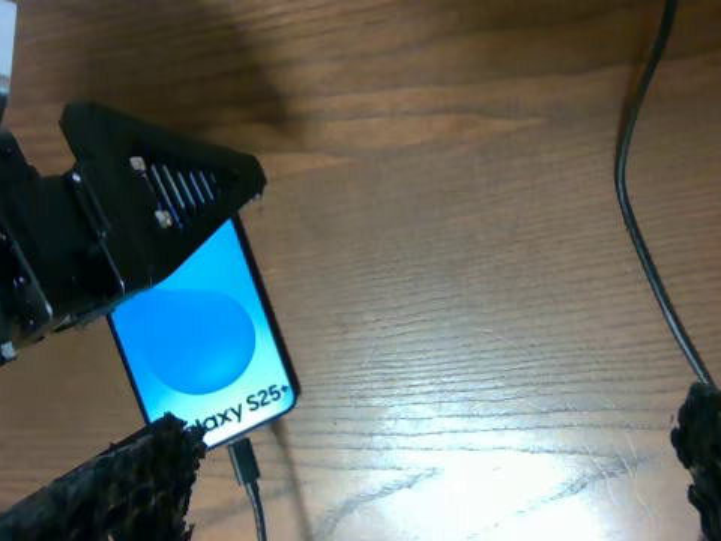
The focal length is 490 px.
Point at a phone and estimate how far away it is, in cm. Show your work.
Location: (196, 329)
Edge pixels: (127, 368), (272, 315)
Size in pixels = sqrt((272 - 127)**2 + (368 - 315)**2) = 154 px
Actual size ~ 9.4 cm
Distance from the camera = focal length * actual size / size in pixels = 490 * 9.4 / 154 = 29.9 cm
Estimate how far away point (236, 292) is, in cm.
27.8
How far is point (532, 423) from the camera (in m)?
0.264
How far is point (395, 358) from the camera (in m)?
0.274
